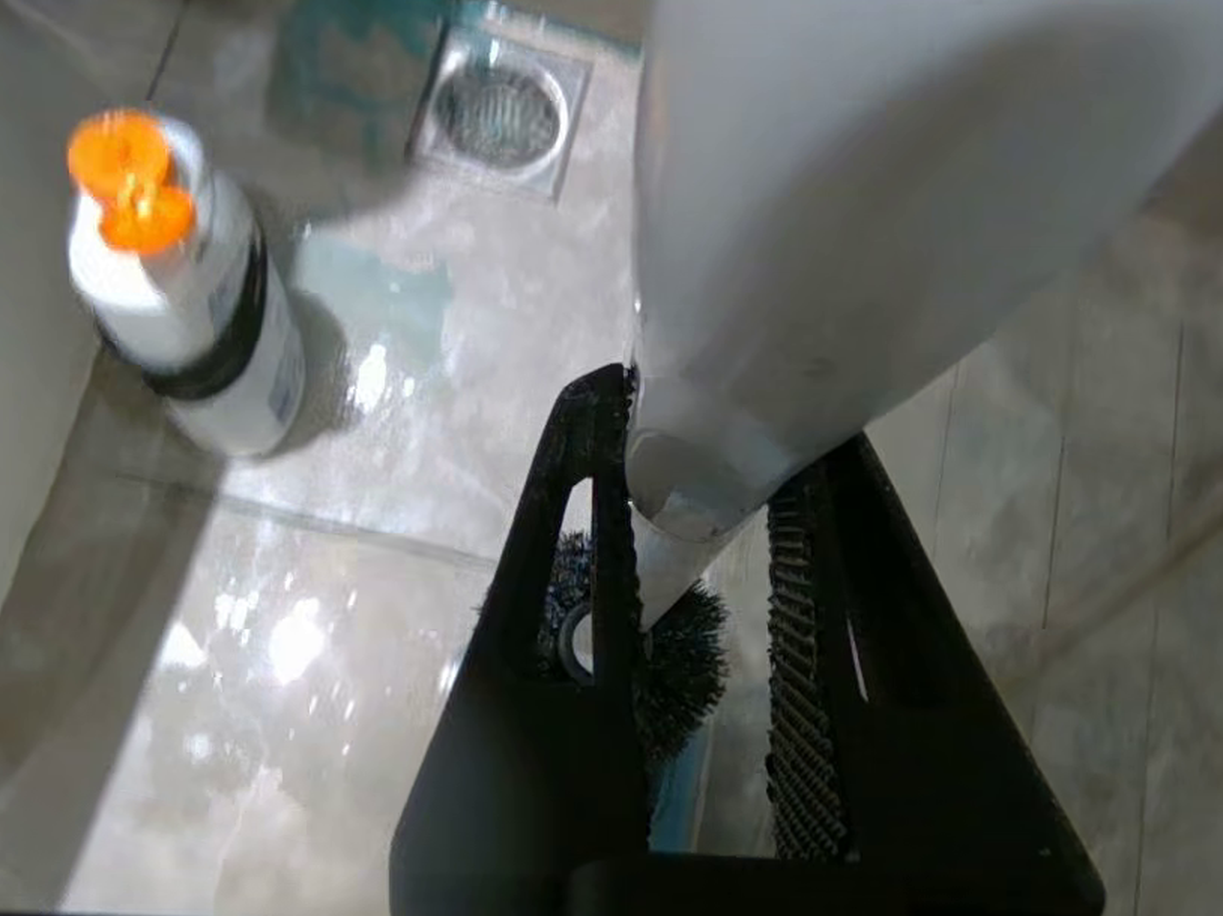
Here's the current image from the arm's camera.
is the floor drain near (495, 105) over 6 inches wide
No

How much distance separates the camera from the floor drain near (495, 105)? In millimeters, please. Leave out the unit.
628

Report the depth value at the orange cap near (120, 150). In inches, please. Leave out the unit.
12.4

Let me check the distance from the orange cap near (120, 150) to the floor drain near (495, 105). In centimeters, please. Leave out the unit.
34.6

